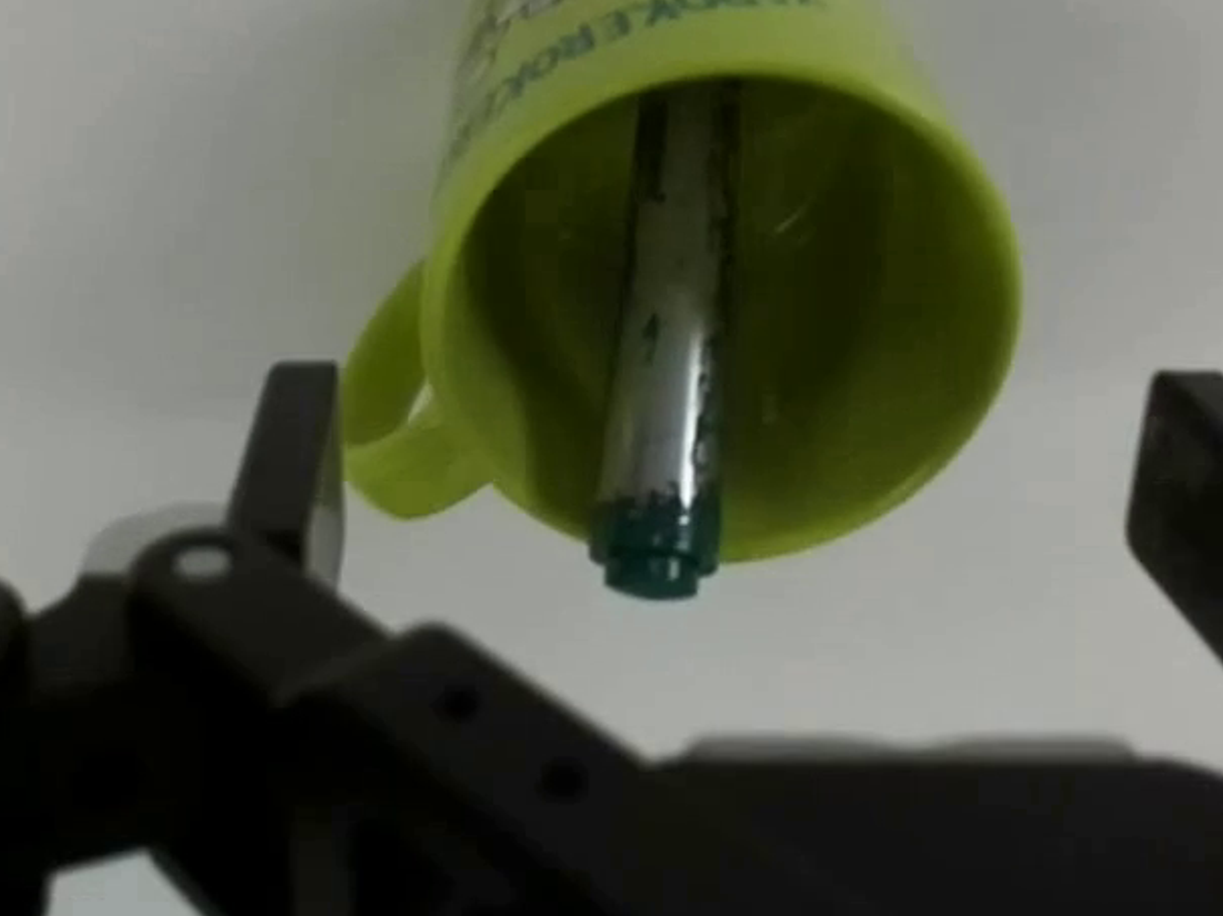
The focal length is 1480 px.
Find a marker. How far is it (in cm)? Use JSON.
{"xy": [653, 538], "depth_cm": 20.8}
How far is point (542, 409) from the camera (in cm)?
23.7
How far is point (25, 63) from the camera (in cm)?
30.1
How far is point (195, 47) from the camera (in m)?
0.30
